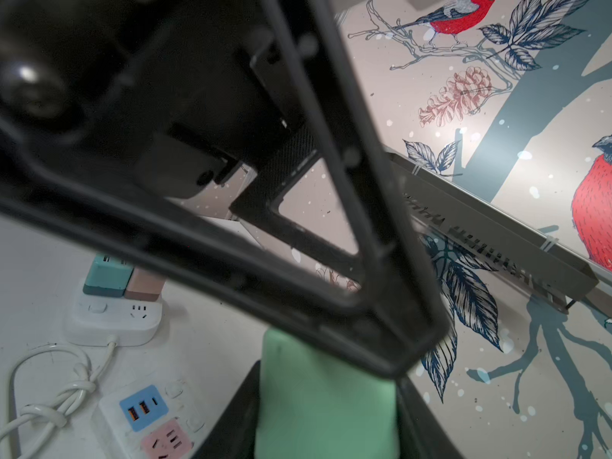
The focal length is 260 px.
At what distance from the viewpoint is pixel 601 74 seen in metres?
0.441

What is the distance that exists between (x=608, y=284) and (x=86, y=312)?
0.755 metres

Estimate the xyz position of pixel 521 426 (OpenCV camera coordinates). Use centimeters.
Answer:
(41.2, 35.2, 46.2)

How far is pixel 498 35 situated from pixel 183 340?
0.857 metres

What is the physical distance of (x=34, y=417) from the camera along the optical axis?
0.847 ft

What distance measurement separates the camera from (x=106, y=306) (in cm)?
34.9

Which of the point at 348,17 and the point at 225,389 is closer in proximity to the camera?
the point at 225,389

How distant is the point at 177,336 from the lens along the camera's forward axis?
15.94 inches

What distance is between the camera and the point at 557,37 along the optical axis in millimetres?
485

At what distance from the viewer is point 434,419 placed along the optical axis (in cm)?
6.4

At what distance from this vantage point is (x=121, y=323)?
1.119 feet

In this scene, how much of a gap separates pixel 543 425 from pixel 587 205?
39.2cm

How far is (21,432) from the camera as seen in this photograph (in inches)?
9.77

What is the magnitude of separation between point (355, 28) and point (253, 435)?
0.931 m

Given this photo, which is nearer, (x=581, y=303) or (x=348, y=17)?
(x=581, y=303)

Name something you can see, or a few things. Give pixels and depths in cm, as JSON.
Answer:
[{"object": "white socket cube", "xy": [114, 321], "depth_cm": 33.8}, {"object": "blue USB block", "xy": [144, 407], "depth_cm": 27.7}, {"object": "pink socket", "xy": [166, 439], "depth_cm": 26.4}, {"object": "mint-green plug", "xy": [327, 413], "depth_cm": 7.1}, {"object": "pink charger", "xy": [144, 284], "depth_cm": 37.3}, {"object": "teal charger", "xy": [106, 274], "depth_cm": 34.5}]

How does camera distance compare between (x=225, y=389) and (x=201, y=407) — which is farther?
(x=225, y=389)

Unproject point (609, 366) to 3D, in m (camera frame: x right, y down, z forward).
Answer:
(0.524, 0.221, 0.401)
